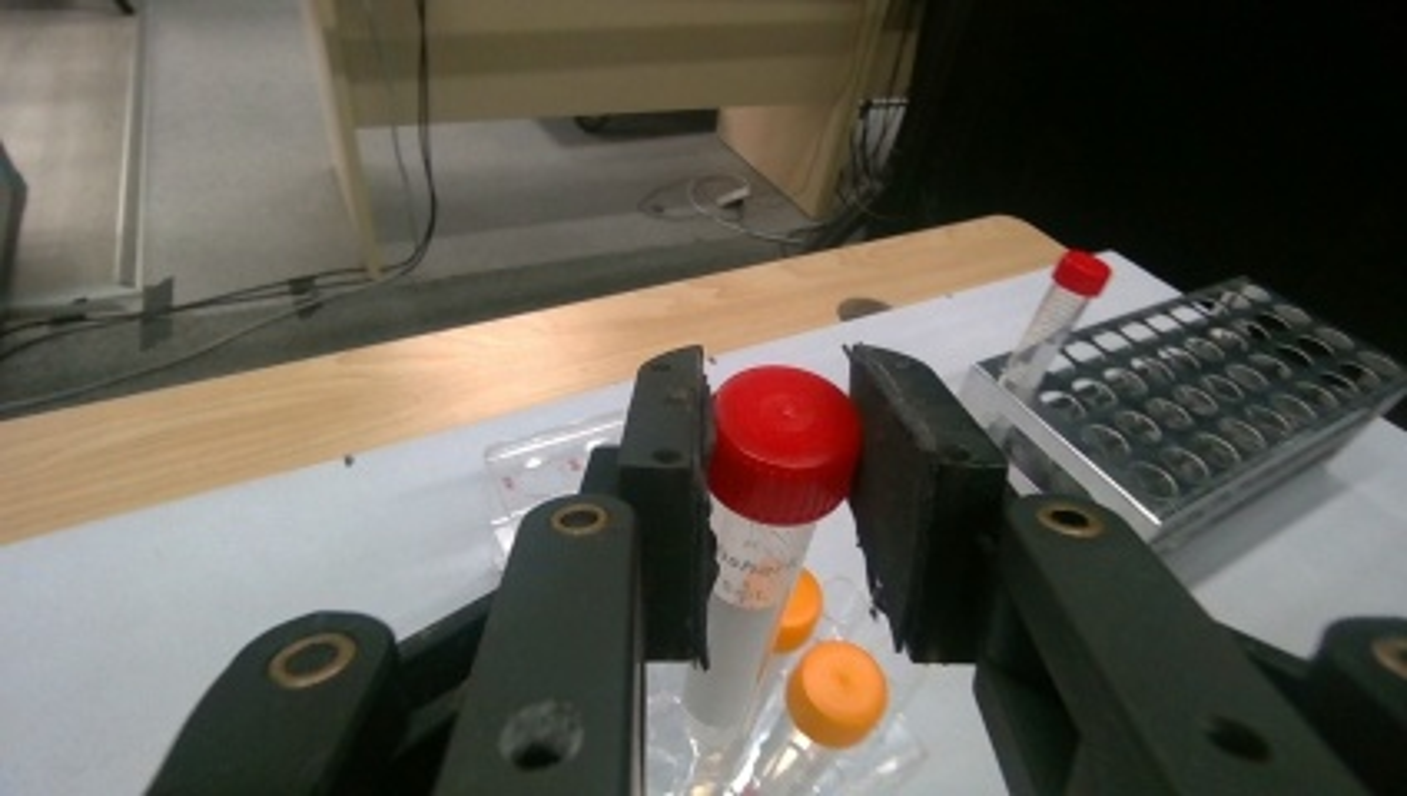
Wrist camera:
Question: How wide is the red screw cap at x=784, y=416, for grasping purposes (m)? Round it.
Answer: 0.02

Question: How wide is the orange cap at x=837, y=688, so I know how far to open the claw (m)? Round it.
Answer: 0.02

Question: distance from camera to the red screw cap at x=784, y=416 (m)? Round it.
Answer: 0.10

